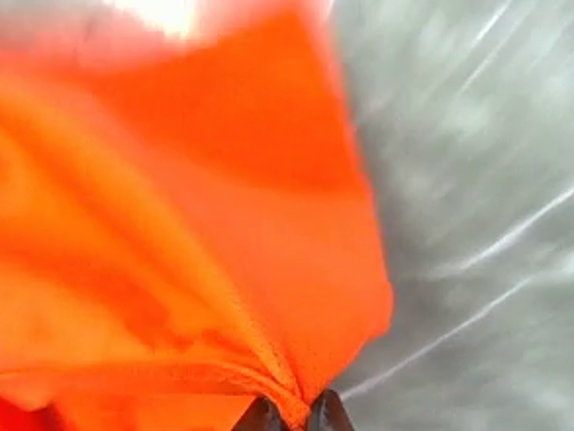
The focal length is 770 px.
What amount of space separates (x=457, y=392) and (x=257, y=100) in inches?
5.88

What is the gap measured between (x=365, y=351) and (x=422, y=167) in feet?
0.271

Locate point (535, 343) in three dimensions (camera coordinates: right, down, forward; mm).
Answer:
(107, 55, 322)

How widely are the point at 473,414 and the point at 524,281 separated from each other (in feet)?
0.203

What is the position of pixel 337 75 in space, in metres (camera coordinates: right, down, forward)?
(0.022, -0.059, 0.335)

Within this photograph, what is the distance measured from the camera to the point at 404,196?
1.085 ft

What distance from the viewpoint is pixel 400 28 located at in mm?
332

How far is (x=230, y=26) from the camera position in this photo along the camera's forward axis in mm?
341

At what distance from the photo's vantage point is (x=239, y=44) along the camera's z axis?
334 mm

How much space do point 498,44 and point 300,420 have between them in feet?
0.804

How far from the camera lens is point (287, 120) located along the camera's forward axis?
315 mm

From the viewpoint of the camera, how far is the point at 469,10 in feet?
1.078

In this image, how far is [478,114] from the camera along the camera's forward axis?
0.327 m

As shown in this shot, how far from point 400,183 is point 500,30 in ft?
0.246

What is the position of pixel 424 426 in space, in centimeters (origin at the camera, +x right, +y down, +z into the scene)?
(6.0, 9.2, 32.8)

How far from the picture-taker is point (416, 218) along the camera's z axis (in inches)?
12.99

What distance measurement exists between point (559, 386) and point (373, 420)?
8.2 centimetres

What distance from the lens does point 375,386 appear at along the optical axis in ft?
1.084
